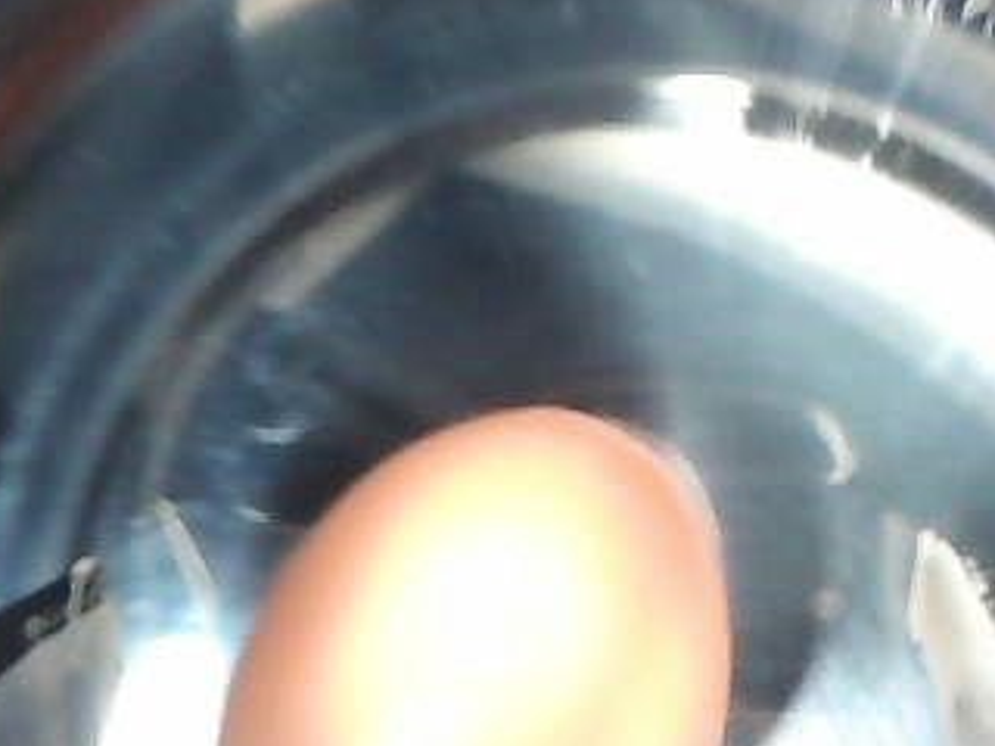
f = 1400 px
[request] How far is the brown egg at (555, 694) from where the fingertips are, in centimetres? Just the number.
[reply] 2.8
